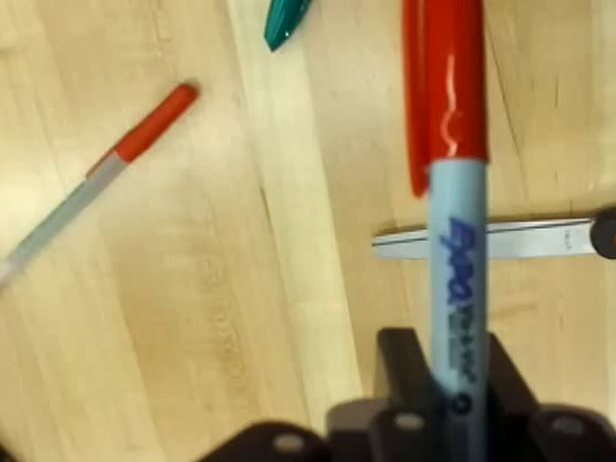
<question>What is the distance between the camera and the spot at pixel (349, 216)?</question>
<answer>34.6 centimeters</answer>
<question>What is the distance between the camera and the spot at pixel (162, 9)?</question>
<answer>33.3 centimeters</answer>
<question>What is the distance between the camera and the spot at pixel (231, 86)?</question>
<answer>33.7 centimeters</answer>
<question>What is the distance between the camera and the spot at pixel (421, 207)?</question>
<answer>33.8 centimeters</answer>
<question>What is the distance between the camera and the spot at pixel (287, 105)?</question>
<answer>33.5 centimeters</answer>
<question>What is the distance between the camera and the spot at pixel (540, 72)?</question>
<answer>31.3 centimeters</answer>
